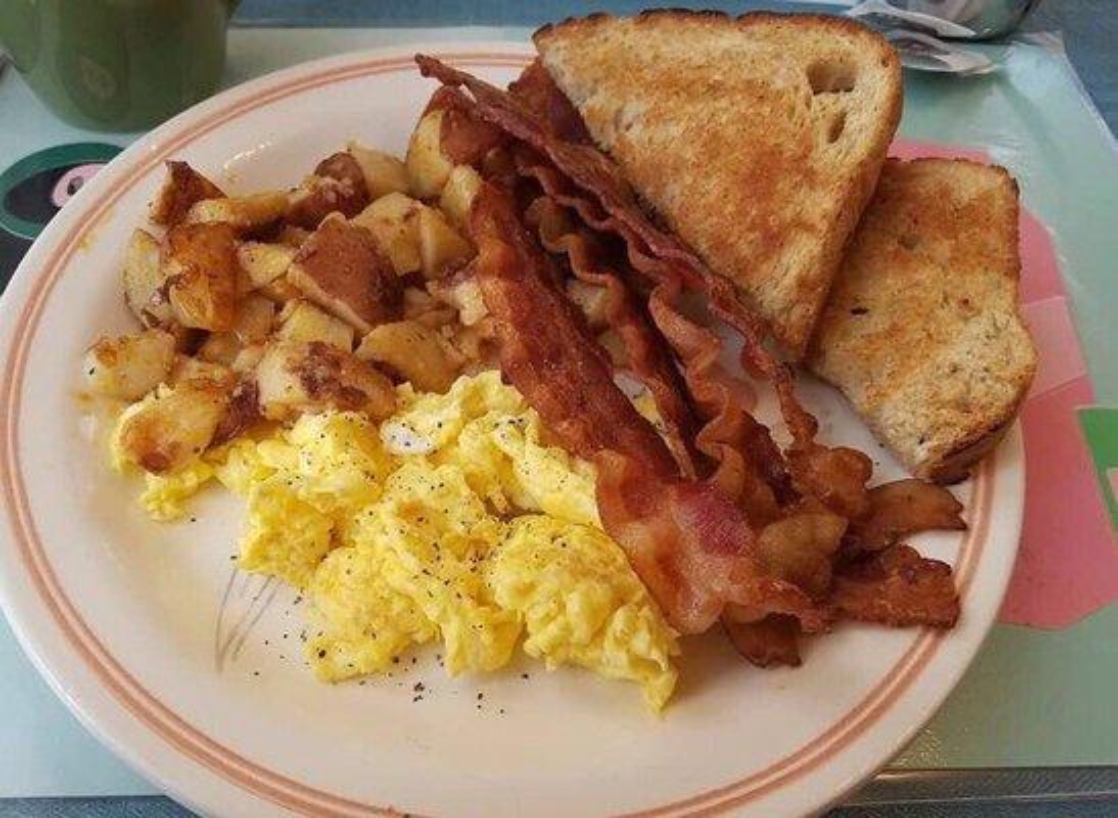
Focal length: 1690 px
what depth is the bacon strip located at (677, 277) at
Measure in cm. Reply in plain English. The estimated depth of the bacon strip located at (677, 277) from the camera is 44.3 cm.
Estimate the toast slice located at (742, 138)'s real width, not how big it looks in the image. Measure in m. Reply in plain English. The breadth of the toast slice located at (742, 138) is about 0.099 m.
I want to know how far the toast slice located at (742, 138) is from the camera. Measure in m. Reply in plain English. Looking through the camera, the toast slice located at (742, 138) is about 0.480 m away.
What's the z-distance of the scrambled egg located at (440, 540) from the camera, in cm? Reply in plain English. The z-distance from the camera to the scrambled egg located at (440, 540) is 39.9 cm.
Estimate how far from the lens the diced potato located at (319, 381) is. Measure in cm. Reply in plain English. The diced potato located at (319, 381) sits 42.4 cm from the camera.
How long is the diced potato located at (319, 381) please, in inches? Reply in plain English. Along its longest axis, the diced potato located at (319, 381) measures 1.4 in.
